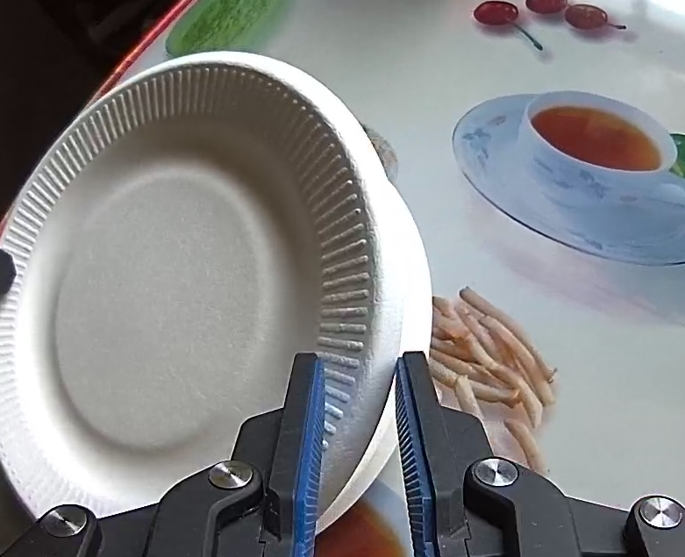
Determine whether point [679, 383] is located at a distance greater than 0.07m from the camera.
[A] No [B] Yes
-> B
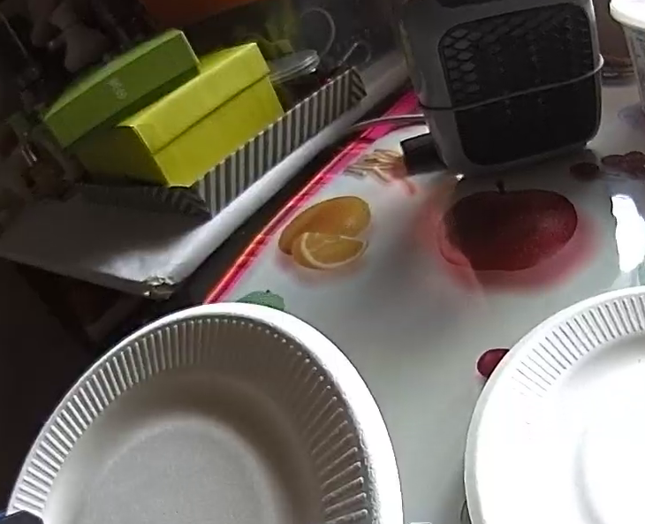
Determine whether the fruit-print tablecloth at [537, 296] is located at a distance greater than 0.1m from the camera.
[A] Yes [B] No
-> A
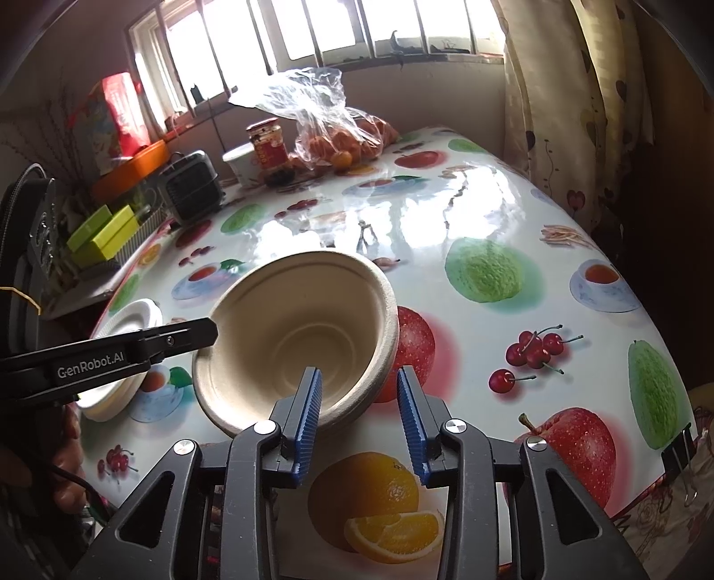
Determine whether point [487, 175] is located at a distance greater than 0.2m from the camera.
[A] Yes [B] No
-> A
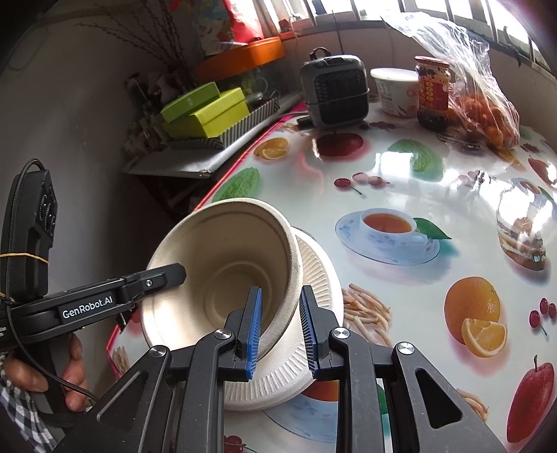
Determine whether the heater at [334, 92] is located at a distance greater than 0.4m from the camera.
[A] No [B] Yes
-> A
